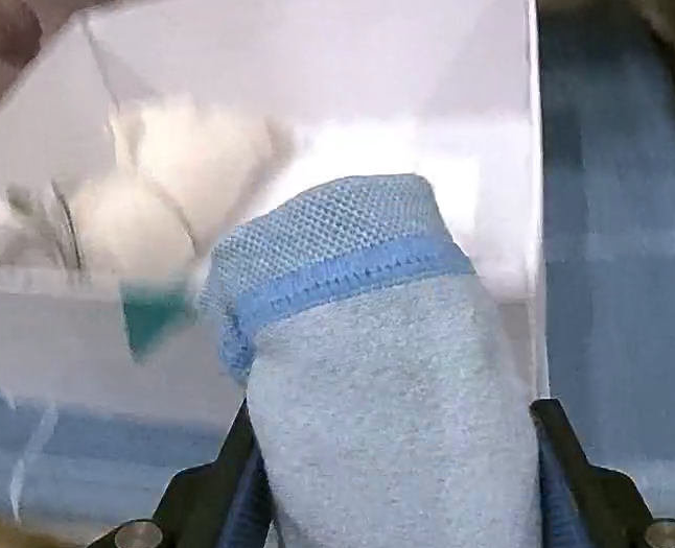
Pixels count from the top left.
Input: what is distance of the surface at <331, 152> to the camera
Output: The depth of the surface at <331, 152> is 40.2 centimeters.
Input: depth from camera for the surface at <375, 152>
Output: Looking through the camera, the surface at <375, 152> is about 39.2 centimeters away.
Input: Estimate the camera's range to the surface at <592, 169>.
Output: The surface at <592, 169> is at a depth of 34.0 centimeters.
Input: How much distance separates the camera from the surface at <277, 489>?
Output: The camera sees the surface at <277, 489> at a depth of 9.9 centimeters.
